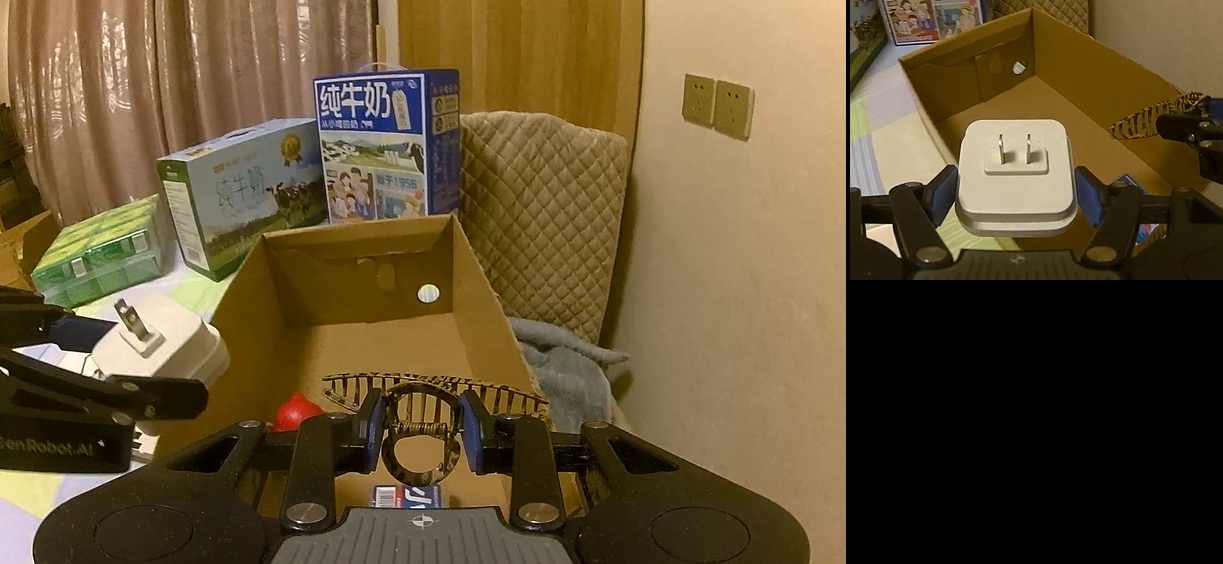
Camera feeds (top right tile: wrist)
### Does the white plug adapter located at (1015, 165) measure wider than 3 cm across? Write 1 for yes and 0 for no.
1

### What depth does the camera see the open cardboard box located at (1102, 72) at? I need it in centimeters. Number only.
35.6

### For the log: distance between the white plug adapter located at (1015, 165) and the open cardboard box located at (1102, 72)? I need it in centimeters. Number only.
25.6

